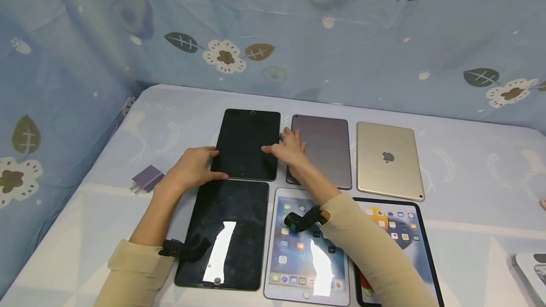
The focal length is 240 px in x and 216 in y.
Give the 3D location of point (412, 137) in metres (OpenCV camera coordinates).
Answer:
(0.326, -0.041, 0.560)

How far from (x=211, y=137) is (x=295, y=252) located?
1.033ft

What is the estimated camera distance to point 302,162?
1.330ft

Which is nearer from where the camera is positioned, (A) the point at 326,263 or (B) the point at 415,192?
(A) the point at 326,263

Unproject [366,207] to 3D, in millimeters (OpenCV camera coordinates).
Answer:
(178, 115, 458)

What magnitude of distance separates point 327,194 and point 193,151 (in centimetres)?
24.3

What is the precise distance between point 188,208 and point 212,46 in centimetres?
37.5

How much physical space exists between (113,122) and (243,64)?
34.1cm

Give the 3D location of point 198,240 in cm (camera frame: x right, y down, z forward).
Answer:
(-12.0, 15.5, 38.6)

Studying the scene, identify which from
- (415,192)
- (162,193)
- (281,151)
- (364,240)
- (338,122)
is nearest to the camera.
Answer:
(364,240)

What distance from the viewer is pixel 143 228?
346 mm

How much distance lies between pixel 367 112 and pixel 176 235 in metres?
0.53

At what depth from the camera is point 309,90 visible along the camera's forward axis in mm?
590

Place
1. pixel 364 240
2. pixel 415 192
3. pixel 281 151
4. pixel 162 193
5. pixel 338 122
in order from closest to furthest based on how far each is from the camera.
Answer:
pixel 364 240 < pixel 162 193 < pixel 281 151 < pixel 415 192 < pixel 338 122

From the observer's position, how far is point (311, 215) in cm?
39.2

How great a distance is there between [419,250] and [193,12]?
630 millimetres

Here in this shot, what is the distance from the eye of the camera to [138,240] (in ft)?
1.10

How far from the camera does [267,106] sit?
1.980 ft

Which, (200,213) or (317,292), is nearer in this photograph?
(317,292)

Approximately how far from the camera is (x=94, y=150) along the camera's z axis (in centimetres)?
52.3

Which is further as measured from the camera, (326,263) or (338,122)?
(338,122)

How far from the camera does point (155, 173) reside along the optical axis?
0.46m

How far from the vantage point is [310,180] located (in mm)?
395
